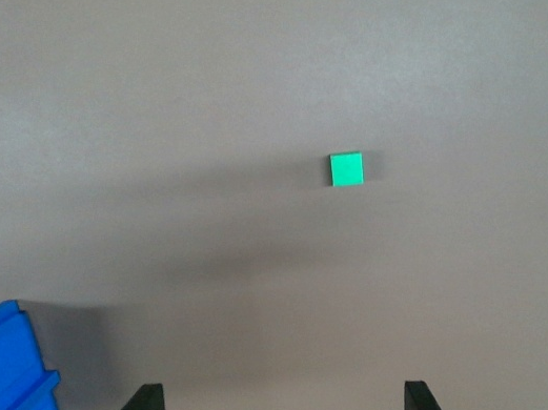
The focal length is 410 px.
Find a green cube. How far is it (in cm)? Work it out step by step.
Pixel: (345, 165)
Edge pixels: (345, 152), (348, 185)
Size in pixels = sqrt((348 - 345)^2 + (185 - 152)^2) = 33 px
Physical size ≈ 3.7 cm
Depth = focal length * physical size / size in pixels = 410 * 3.7 / 33 = 46.0 cm
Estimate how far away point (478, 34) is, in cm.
44.2
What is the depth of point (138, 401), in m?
0.14
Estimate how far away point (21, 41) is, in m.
0.46
